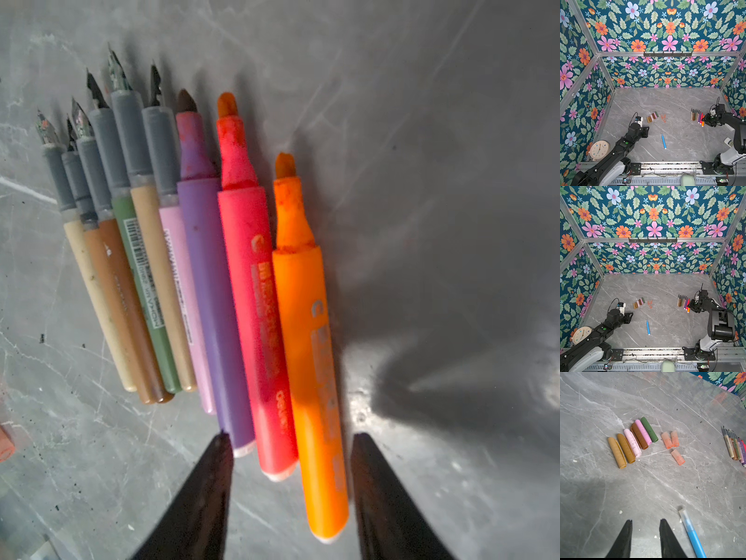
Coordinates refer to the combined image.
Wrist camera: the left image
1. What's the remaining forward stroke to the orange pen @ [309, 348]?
About 1.4 cm.
